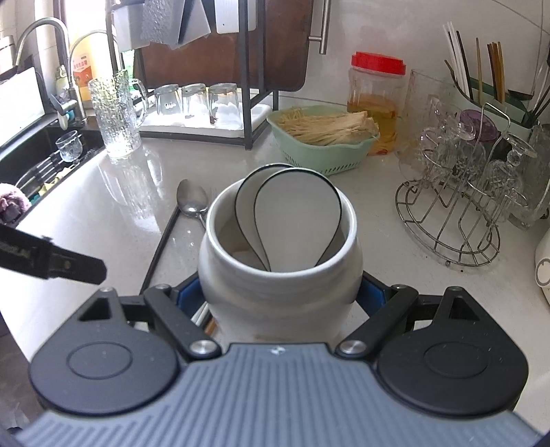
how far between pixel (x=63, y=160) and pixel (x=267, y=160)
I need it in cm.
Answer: Approximately 57.5 cm.
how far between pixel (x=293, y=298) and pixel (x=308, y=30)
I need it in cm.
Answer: Approximately 44.9 cm.
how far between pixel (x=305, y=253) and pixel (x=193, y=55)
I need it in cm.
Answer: Approximately 44.6 cm.
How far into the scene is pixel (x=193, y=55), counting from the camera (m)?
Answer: Approximately 0.382 m.
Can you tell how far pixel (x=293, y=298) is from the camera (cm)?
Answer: Approximately 8.5 cm.
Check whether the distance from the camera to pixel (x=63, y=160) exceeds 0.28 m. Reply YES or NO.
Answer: YES.
